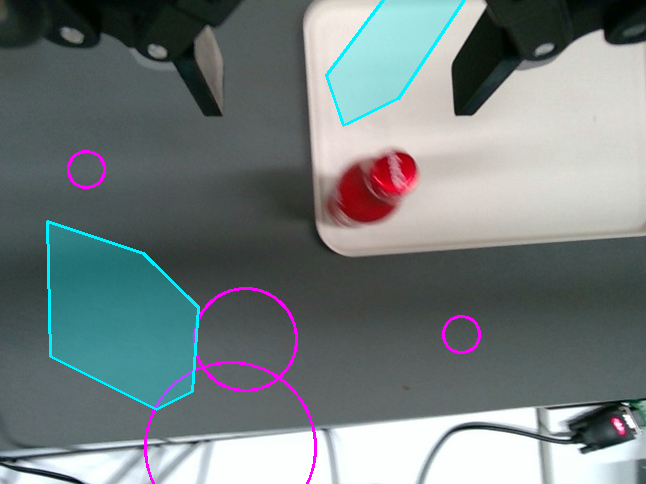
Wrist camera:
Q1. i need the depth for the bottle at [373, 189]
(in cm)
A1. 31.2 cm.

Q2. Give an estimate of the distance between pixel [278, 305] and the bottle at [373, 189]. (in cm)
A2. 17.2 cm.

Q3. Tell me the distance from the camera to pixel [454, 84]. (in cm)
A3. 14.0 cm.

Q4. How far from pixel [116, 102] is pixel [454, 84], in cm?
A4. 38.3 cm.

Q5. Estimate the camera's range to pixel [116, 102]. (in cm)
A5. 40.6 cm.

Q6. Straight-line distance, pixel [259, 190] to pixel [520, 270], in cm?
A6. 29.3 cm.

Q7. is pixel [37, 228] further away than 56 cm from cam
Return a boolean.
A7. False

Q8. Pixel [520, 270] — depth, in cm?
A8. 41.8 cm.

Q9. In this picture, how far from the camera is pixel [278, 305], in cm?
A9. 41.3 cm.

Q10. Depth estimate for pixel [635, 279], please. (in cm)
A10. 42.1 cm.

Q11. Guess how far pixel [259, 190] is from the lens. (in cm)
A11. 41.1 cm.

